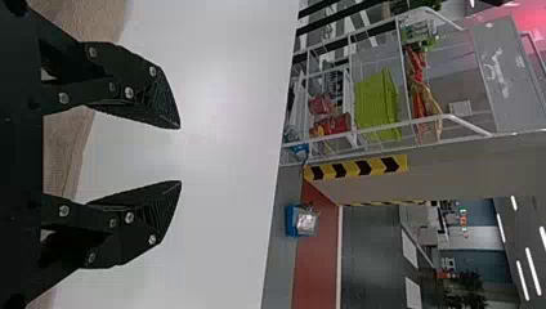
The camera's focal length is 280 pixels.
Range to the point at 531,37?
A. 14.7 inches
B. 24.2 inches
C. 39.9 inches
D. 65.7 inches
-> D. 65.7 inches
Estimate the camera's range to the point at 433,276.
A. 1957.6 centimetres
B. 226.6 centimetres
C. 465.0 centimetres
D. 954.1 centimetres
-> D. 954.1 centimetres
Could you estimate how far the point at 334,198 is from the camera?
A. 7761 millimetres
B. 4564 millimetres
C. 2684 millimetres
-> C. 2684 millimetres
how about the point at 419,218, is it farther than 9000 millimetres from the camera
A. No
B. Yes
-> A. No
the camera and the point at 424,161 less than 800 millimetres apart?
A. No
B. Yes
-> A. No
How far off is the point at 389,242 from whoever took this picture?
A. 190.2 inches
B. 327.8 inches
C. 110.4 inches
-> A. 190.2 inches
